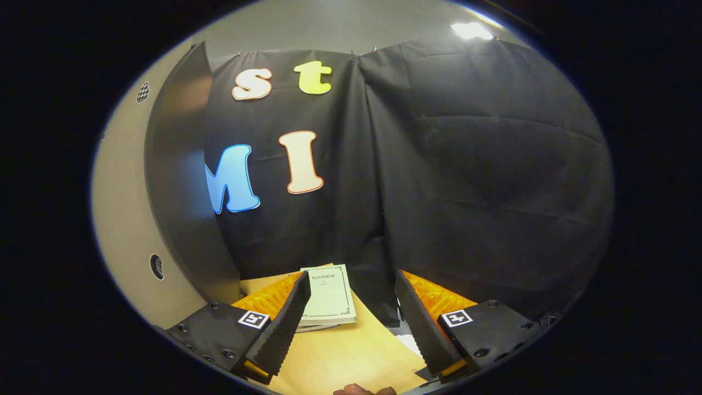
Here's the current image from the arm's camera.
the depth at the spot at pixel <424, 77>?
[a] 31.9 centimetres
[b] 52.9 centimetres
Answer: [b]
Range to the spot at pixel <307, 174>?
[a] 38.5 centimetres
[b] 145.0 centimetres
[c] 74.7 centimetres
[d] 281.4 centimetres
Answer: [c]
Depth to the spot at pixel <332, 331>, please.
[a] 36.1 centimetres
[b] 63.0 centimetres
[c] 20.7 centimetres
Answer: [a]
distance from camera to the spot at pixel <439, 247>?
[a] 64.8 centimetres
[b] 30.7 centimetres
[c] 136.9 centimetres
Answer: [a]
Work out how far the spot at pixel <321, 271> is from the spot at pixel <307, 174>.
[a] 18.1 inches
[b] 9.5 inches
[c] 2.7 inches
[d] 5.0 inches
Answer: [a]
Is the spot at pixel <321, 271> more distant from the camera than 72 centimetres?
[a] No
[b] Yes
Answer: [a]
